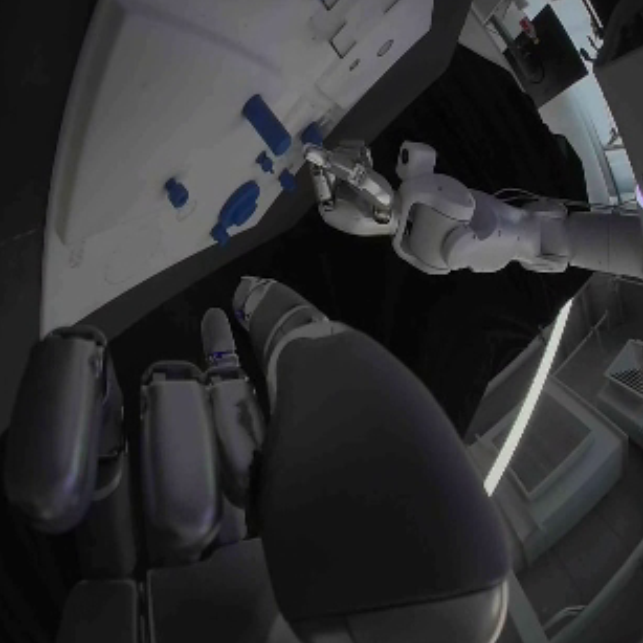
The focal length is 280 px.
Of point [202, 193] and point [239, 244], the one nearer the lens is point [202, 193].
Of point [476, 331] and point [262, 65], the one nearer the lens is point [262, 65].
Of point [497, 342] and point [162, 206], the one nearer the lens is point [162, 206].
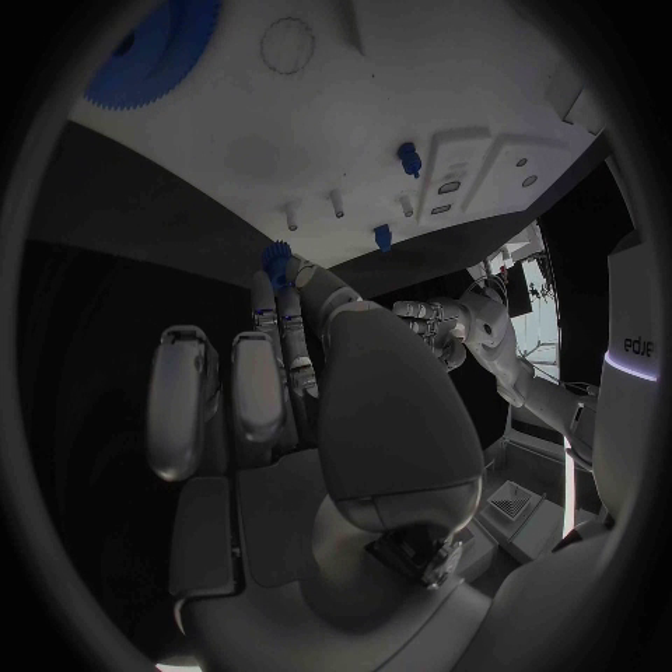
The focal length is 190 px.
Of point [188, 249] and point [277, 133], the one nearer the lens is point [277, 133].
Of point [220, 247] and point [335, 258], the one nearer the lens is point [220, 247].
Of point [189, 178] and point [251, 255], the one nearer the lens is point [189, 178].
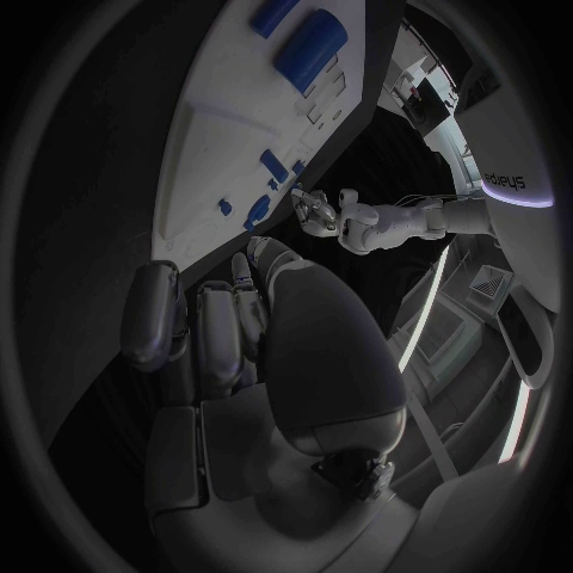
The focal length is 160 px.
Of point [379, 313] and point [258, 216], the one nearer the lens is point [258, 216].
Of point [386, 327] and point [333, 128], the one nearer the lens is point [333, 128].
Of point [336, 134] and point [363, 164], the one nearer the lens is point [336, 134].
